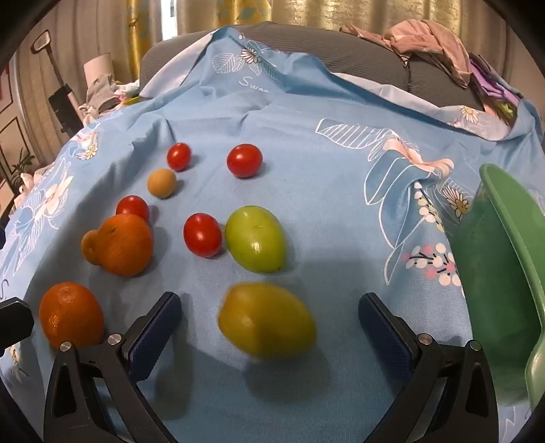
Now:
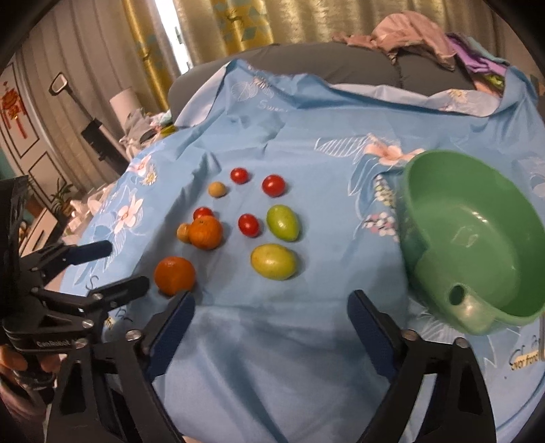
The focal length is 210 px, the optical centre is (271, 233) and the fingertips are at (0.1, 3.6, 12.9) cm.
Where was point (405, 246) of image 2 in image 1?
[474, 306]
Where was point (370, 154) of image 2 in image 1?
[396, 152]
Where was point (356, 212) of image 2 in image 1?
[382, 234]
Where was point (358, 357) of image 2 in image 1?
out of view
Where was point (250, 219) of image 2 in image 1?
[206, 225]
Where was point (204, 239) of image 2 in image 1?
[116, 261]
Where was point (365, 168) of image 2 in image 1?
[391, 170]
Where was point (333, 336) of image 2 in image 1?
out of view
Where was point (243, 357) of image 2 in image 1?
out of view
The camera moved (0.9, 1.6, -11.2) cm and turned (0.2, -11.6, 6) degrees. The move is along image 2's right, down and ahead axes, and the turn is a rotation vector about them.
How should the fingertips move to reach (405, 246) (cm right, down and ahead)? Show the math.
Same point in image 1: (474, 306)
Lens distortion: too large to triangulate
Estimated depth ≈ 14.7 cm
Right of the camera ≈ 11.0 cm
Down from the camera ≈ 1.0 cm
Offset = (right, down, depth) − fingertips = (11.0, 1.0, 14.7) − (0.1, 3.6, 12.9) = (10.9, -2.6, 1.8) cm
Between the fingers? no
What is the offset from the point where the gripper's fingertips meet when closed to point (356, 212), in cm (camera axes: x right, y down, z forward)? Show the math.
Same point in image 1: (382, 234)
Lens distortion: noticeable, but triangulation still works here
Corrected for the turn = (382, 234) rotated by (-0.2, 11.6, -6) degrees = (443, 219)
Parallax in x = 443 − 356 = 87 px
Pixels from centre = 443 − 271 = 172 px
Depth = (focal length × move right − pixels from centre × move ahead) ÷ parallax = (210 × 0.9 − 172 × (-11.2)) ÷ 87 = (189 − (-1926.4)) ÷ 87 = 2115.4 ÷ 87 = 24.3 cm
Right of the camera ≈ 10.4 cm
Down from the camera ≈ -2.6 cm
Offset = (right, down, depth) − fingertips = (10.4, -2.6, 24.3) − (0.1, 3.6, 12.9) = (10.3, -6.2, 11.4) cm
Between the fingers? no
